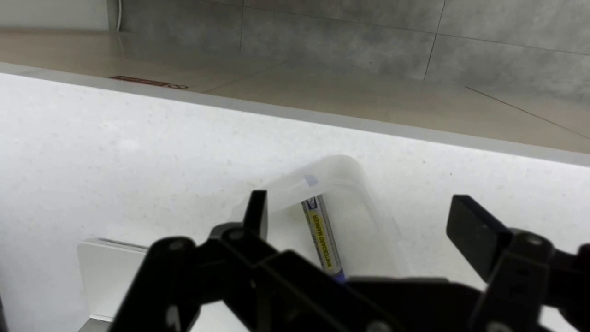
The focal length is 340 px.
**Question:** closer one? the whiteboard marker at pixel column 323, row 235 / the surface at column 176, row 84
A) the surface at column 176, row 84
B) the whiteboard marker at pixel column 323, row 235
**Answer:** B)

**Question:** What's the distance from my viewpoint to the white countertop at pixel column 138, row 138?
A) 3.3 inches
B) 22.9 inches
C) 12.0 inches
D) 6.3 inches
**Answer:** C)

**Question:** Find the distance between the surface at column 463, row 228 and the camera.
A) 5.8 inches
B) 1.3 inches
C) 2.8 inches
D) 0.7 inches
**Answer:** A)

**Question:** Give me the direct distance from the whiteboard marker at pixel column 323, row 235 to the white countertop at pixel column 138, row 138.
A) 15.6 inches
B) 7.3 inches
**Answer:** B)

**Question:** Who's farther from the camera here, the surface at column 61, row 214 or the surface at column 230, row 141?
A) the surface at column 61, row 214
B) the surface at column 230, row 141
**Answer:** A)

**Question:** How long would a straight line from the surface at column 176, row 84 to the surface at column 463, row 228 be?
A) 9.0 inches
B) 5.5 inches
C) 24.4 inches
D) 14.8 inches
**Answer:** D)

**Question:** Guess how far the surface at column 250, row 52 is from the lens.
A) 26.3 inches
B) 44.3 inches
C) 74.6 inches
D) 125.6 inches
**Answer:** B)

